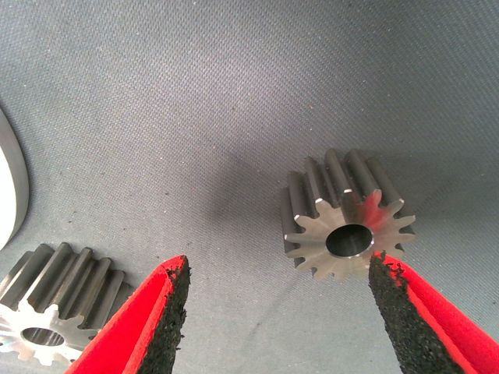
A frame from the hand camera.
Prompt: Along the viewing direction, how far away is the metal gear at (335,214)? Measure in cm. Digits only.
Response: 9.0

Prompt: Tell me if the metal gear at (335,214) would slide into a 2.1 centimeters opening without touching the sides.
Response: nope

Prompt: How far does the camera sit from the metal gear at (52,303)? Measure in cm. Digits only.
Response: 11.0

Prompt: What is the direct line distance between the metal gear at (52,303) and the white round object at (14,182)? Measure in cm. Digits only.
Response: 4.6

